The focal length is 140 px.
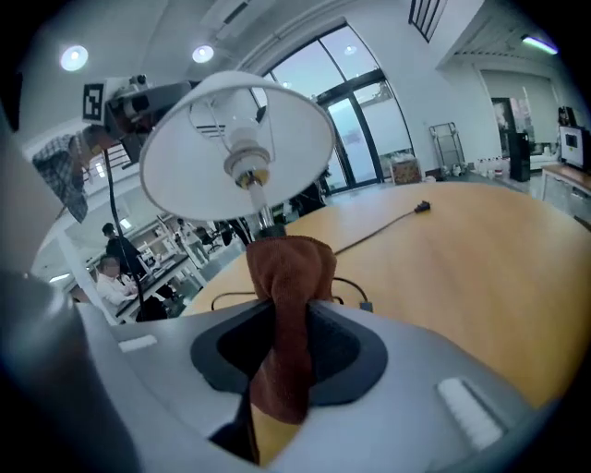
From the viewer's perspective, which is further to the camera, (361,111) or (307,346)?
(361,111)

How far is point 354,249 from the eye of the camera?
0.920ft

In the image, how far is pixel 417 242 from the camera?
0.206m

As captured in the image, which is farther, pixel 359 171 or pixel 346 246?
pixel 359 171

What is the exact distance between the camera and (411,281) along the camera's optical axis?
0.155m

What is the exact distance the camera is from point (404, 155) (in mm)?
2320

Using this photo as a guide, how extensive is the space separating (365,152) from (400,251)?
3678 millimetres

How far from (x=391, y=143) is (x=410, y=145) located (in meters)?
0.451

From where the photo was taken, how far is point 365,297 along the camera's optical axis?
17.3 cm

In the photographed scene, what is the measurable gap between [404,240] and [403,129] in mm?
3749

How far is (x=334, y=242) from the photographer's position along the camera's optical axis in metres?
0.342

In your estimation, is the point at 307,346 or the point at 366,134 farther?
the point at 366,134

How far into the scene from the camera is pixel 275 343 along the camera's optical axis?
90 millimetres

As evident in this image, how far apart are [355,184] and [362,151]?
32.98 inches

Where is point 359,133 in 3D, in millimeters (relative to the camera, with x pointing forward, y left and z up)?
(2712, -1571, 2370)

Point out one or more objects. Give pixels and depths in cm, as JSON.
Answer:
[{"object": "brown cloth", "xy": [290, 269], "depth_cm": 9.5}]

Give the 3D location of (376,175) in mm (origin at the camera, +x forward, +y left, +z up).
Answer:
(3006, -2045, 1442)

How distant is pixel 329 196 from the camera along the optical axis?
3772mm
